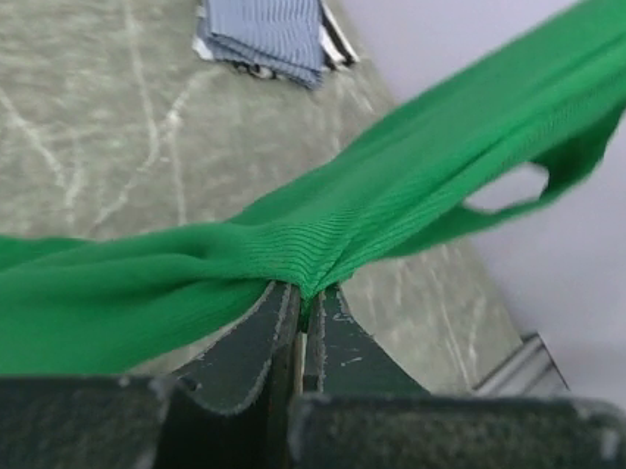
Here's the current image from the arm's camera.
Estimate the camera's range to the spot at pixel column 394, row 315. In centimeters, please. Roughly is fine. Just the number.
70
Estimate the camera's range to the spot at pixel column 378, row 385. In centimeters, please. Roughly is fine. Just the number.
8
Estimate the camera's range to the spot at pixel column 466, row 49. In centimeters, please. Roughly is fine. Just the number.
78
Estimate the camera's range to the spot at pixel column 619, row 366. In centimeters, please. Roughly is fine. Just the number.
76
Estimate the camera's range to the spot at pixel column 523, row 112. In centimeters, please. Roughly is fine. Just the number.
18
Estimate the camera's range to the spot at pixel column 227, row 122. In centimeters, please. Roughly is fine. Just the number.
66
